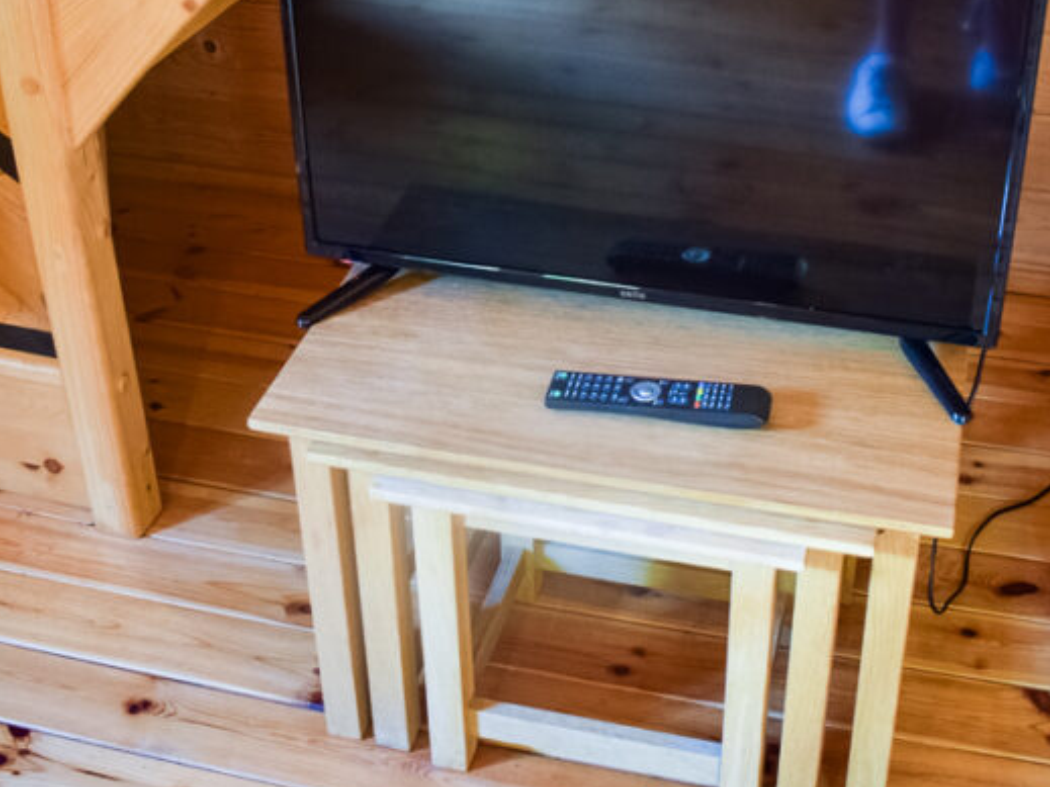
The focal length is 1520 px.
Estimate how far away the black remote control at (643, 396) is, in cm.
172.9
